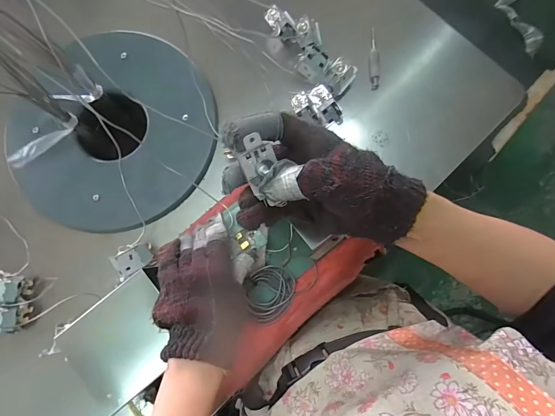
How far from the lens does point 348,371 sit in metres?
0.307

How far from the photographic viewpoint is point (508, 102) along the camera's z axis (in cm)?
51.2

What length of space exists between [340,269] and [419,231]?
182 millimetres

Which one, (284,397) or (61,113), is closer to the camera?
(284,397)

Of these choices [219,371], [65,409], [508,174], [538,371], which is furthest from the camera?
[508,174]

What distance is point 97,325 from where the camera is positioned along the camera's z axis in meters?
0.729

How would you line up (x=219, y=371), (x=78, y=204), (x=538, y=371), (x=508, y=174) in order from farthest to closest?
(x=508, y=174) > (x=78, y=204) > (x=219, y=371) > (x=538, y=371)

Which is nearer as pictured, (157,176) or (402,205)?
(402,205)

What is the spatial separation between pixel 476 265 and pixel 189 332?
0.951 feet

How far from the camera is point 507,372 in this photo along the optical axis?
22.3cm

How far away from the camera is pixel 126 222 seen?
1.537 feet

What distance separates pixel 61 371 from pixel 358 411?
661 millimetres

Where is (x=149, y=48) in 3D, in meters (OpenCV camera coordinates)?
(-0.206, -0.256, 0.537)

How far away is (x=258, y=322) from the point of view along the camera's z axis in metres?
0.453

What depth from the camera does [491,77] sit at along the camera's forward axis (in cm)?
52.7

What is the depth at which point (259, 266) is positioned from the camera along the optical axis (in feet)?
1.530

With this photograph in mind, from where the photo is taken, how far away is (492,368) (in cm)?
22.8

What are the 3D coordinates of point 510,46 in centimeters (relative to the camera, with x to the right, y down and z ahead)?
(55.8, -38.7, 81.2)

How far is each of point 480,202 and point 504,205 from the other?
0.089 meters

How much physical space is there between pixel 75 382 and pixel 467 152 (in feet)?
2.717

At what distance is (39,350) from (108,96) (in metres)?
0.501

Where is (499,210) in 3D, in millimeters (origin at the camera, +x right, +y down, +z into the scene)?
(886, 9, 1353)

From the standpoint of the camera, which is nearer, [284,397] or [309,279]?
[284,397]
